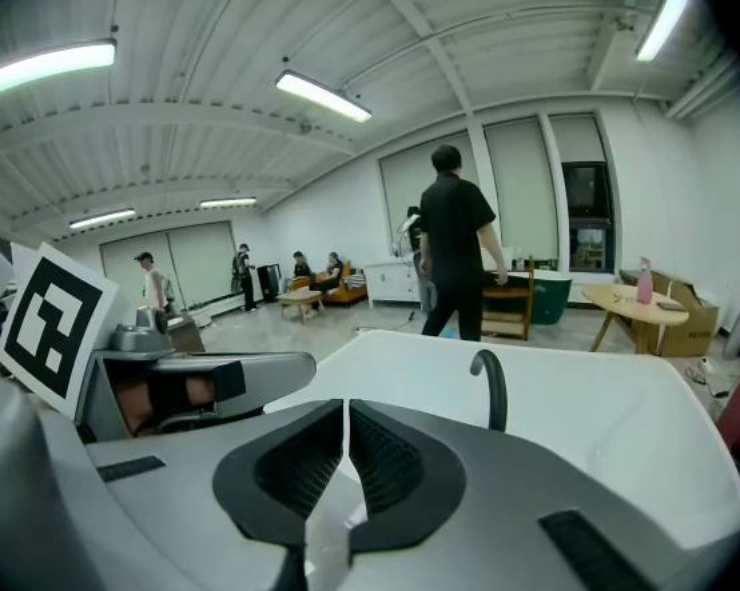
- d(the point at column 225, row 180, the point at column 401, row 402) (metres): 4.22
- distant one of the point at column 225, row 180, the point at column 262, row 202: point at column 262, row 202
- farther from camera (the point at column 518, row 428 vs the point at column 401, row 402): point at column 401, row 402
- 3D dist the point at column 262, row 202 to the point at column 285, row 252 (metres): 1.58
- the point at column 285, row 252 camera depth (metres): 4.92
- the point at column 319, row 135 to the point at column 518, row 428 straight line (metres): 3.47
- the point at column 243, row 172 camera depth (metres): 2.90
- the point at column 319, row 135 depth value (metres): 2.30
